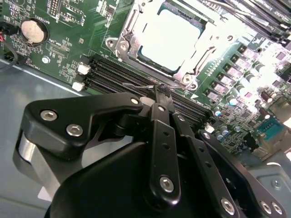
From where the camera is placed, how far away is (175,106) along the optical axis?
201mm

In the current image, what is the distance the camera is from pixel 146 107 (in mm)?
123

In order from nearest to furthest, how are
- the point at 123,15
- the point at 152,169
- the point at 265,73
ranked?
the point at 152,169, the point at 123,15, the point at 265,73

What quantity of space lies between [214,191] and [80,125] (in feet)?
0.196

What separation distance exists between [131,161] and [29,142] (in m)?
0.041

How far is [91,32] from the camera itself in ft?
0.539

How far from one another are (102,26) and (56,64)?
0.065 metres

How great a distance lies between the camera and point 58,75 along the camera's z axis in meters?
0.191

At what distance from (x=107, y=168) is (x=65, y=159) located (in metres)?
0.018

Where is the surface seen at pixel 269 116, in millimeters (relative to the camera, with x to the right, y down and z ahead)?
(144, 10, 206)

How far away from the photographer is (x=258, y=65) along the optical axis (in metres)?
0.173

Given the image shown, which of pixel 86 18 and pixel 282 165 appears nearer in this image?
pixel 86 18

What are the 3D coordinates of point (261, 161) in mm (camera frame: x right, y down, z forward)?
(136, 62, 208)

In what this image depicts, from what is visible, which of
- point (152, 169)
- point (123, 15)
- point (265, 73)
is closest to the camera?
point (152, 169)

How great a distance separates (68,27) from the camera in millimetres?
163

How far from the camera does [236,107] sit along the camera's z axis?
0.202 metres

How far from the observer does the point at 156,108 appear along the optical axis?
11.7cm

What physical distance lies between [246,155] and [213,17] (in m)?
0.172

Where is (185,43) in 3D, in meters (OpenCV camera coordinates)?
(0.036, -0.057, 0.159)

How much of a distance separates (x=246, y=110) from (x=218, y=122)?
0.040 m

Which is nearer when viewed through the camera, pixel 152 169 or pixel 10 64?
pixel 152 169

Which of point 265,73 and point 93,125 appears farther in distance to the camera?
point 265,73

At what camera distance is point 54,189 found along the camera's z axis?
0.211 feet
